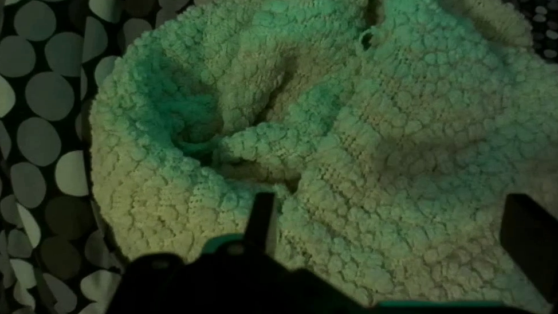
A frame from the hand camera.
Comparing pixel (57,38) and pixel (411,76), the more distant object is pixel (57,38).
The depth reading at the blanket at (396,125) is 10 inches.
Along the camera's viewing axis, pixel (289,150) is 11 inches out.
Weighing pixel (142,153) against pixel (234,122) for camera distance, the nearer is pixel (142,153).
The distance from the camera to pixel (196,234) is 10 inches.
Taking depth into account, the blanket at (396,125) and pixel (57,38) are 14 inches apart.
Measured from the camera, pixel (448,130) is 9 inches away.
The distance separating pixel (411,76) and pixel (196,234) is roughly 6 inches.
